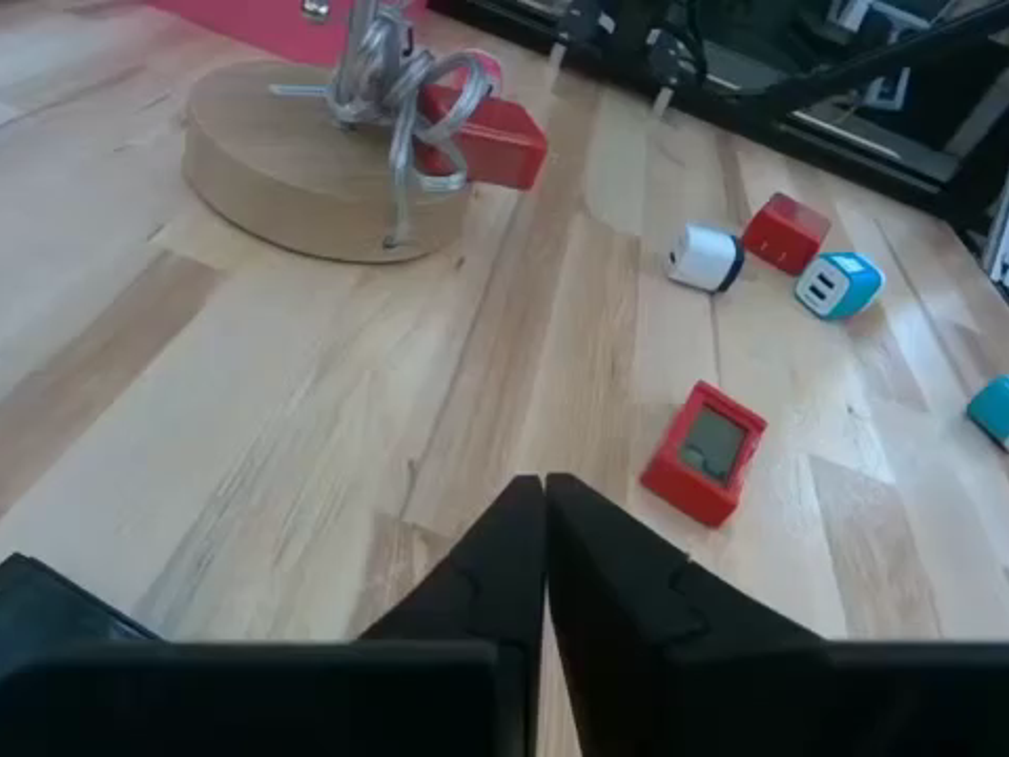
Q1. 9 centimeters wide hole, the blue-white charger located at (841, 282) pass or not
A1. Yes

Q2. Tell me how far it is between the blue-white charger located at (841, 282) and the red charger located at (785, 234). Answer in cm.
A2. 6 centimeters

Q3. Depth reading at the red charger located at (785, 234)? Answer in cm.
A3. 45 centimeters

